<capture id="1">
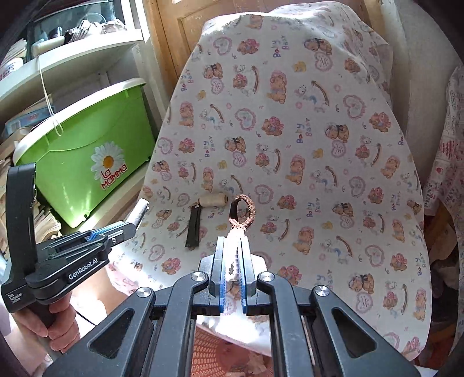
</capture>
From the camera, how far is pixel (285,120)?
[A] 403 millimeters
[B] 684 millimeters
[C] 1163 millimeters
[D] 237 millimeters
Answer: D
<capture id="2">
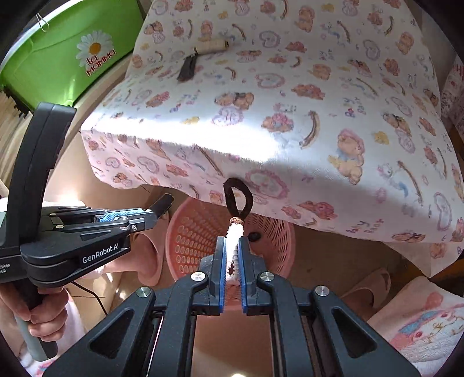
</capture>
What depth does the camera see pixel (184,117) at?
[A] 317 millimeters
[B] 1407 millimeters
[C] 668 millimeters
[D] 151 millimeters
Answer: D
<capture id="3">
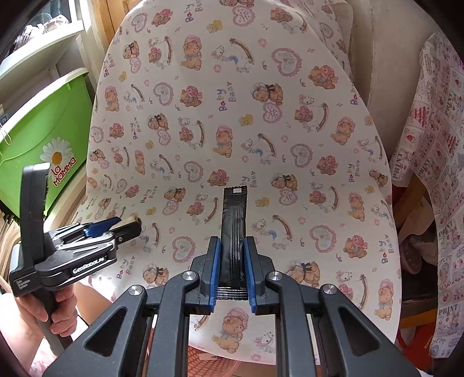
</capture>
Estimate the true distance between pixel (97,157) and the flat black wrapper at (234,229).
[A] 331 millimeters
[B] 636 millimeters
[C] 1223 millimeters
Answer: A
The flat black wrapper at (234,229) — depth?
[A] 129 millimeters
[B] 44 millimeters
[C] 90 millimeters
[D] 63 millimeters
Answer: A
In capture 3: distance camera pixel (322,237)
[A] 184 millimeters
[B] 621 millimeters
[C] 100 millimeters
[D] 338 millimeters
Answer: A
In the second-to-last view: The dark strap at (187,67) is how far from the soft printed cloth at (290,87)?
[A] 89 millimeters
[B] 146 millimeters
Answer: B
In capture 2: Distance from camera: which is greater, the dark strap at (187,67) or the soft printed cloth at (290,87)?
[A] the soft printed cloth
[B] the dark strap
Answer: B
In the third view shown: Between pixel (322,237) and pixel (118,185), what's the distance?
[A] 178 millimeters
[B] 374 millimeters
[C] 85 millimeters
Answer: B
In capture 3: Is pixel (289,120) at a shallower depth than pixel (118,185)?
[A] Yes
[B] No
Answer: A
